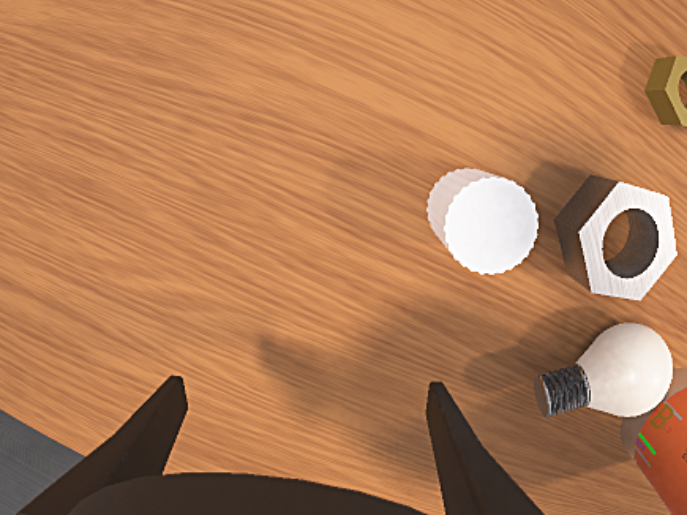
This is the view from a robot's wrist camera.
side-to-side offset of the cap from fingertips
right: 50 mm
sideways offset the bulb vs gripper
right: 105 mm
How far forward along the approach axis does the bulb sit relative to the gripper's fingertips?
15 mm
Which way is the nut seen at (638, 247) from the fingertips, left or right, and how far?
right: 120 mm
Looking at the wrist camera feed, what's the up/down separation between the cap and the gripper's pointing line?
up: 46 mm
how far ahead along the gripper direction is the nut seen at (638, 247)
36 mm
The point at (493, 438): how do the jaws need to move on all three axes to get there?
right: 75 mm / down: 54 mm / forward: 43 mm
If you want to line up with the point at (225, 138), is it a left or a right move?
left
